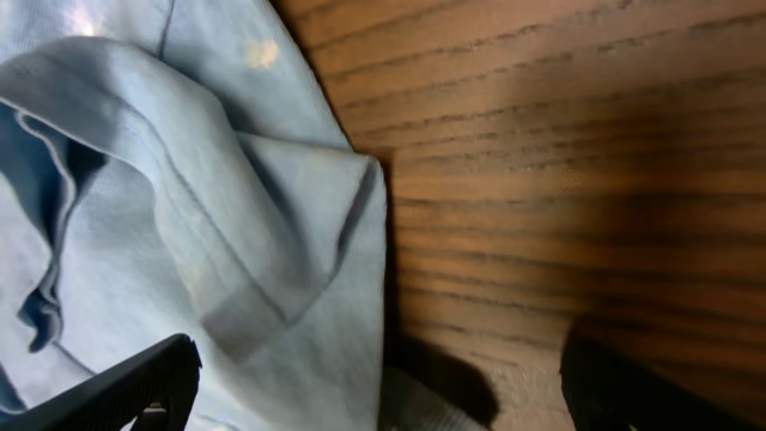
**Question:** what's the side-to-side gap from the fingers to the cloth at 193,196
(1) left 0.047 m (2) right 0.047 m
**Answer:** (1)

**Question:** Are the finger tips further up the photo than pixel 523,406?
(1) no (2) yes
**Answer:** (2)

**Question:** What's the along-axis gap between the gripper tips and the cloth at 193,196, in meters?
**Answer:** 0.019 m.

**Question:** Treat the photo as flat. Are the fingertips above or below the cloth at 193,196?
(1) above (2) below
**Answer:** (2)

